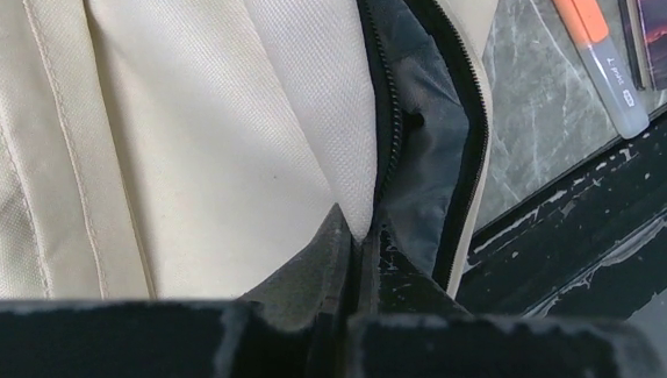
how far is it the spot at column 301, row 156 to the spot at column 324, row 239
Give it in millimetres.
145 mm

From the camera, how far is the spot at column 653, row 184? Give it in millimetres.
346 mm

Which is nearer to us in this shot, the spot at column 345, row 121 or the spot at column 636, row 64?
the spot at column 345, row 121

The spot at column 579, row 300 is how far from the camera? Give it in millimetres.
347 mm

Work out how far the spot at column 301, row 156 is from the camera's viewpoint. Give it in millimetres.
254 mm

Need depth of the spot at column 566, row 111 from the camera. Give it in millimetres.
326 mm

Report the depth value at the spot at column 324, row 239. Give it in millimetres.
113 mm

